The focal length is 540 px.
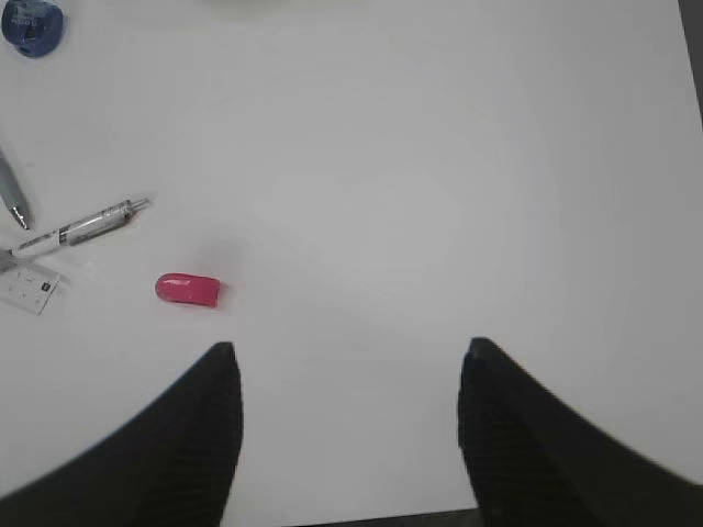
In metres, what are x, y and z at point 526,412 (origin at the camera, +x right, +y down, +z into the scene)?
(0.028, 0.027, 0.087)

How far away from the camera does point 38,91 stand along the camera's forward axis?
40.4 cm

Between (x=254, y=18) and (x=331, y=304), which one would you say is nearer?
(x=331, y=304)

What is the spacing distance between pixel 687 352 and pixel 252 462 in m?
0.32

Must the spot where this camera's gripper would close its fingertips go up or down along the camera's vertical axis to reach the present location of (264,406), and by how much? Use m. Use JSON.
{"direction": "down", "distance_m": 0.087}

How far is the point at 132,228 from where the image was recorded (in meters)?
0.39

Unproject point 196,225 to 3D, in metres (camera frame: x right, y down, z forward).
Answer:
(-0.114, -0.013, 0.393)

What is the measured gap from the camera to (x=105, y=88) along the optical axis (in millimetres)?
408

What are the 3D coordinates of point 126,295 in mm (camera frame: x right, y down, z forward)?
(-159, 37, 381)

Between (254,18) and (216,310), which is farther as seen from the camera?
(254,18)

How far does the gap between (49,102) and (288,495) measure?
331 millimetres

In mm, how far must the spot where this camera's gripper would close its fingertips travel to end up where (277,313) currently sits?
270

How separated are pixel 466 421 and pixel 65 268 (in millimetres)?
351

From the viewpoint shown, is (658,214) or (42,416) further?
(658,214)

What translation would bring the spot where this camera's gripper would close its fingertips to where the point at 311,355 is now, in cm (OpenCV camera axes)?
(-2.8, 5.4, 26.0)

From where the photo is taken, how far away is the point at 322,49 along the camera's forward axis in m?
0.42

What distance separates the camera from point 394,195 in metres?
0.41

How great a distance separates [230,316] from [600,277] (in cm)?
27.3

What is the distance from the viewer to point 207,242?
0.39m

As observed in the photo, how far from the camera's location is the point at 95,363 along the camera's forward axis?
1.220ft

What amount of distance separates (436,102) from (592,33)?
0.14 m

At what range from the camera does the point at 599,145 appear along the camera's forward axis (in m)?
0.42

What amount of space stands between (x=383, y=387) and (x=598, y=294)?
17.3cm

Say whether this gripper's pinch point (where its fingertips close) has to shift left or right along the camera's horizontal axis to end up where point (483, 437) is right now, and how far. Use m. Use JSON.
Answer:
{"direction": "right", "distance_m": 0.026}

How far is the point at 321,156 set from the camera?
16.06 inches
